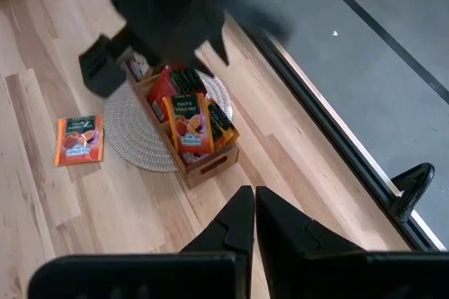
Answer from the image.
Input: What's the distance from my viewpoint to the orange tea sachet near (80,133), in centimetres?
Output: The orange tea sachet near (80,133) sits about 40.0 centimetres away.
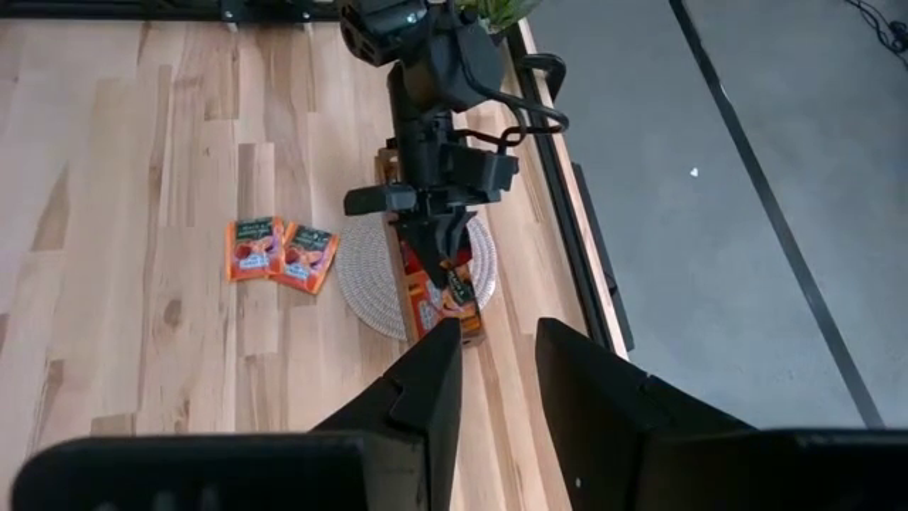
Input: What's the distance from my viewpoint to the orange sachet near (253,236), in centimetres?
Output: The orange sachet near (253,236) sits about 54.5 centimetres away.
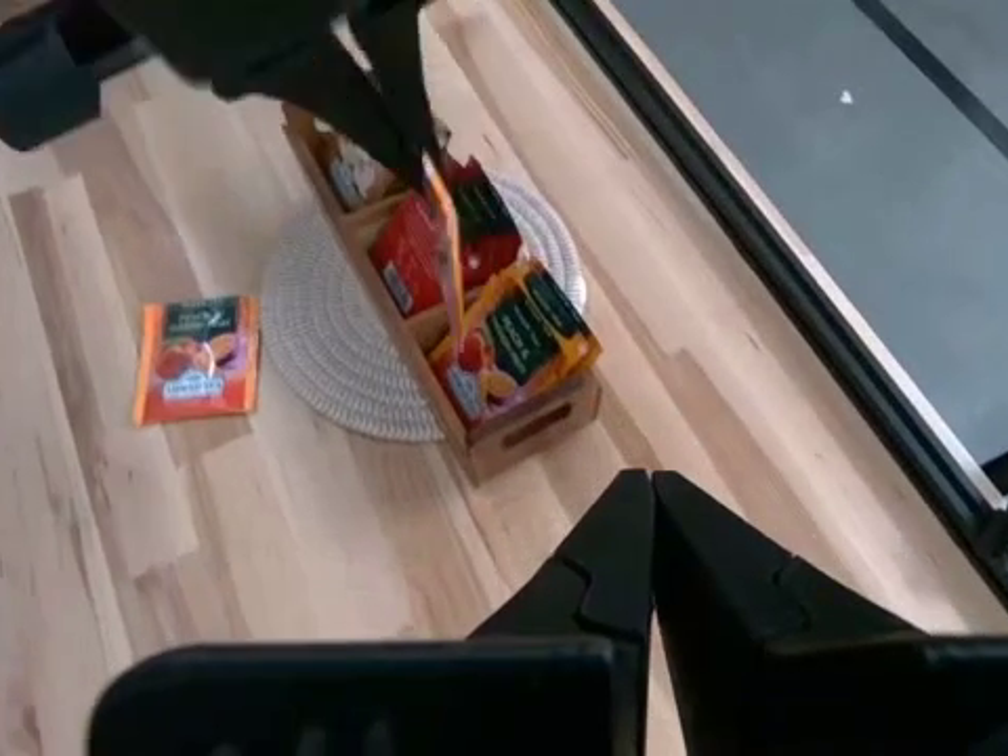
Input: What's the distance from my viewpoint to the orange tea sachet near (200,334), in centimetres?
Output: The orange tea sachet near (200,334) sits about 39.9 centimetres away.
